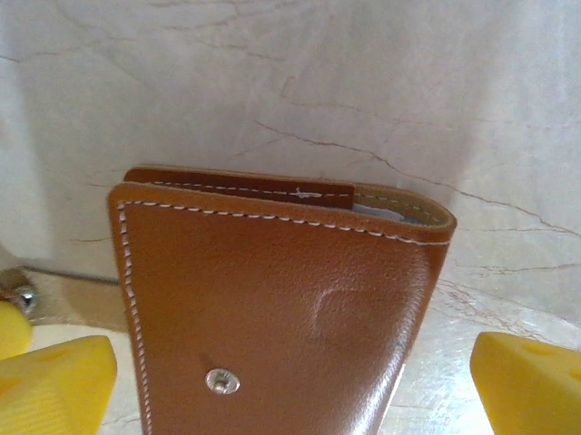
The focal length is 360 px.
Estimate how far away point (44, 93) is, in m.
0.085
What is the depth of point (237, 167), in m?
0.088
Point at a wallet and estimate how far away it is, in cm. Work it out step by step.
Position in the image: (272, 291)
Opposite edges: (124, 300), (428, 300)
Size in pixels = 428 - 124 = 304 px
True size: about 7.1 cm
Depth = focal length * true size / size in pixels = 360 * 7.1 / 304 = 8.4 cm
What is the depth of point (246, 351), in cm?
8.9
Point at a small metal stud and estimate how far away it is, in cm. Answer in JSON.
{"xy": [222, 381], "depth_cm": 9.6}
